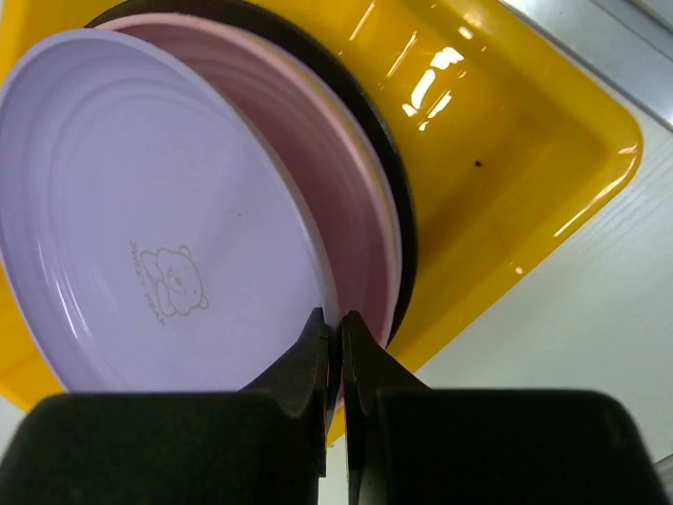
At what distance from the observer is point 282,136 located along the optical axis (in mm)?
155

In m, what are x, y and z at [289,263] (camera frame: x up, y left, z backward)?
(-0.002, 0.020, -0.153)

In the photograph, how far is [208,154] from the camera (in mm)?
155

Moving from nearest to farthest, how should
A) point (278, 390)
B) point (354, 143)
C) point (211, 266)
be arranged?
1. point (278, 390)
2. point (354, 143)
3. point (211, 266)

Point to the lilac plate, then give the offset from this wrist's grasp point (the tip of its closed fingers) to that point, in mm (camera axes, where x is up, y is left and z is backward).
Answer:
(148, 221), offset (38, 84, -34)

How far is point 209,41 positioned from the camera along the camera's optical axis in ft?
0.481

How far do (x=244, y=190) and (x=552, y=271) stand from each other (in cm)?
16.6

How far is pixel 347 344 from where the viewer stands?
108mm

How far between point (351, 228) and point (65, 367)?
0.176 meters

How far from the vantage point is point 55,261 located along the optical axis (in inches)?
8.39

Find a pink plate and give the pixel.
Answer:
(352, 221)

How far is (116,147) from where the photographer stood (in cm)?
17.5

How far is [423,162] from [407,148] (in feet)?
0.035

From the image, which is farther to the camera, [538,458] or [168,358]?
[168,358]

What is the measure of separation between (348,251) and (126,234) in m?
0.107

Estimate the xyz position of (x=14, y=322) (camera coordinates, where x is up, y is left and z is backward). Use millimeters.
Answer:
(-49, 252, -312)

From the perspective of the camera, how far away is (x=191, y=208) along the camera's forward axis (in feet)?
0.554

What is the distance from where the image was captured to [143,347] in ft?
0.689
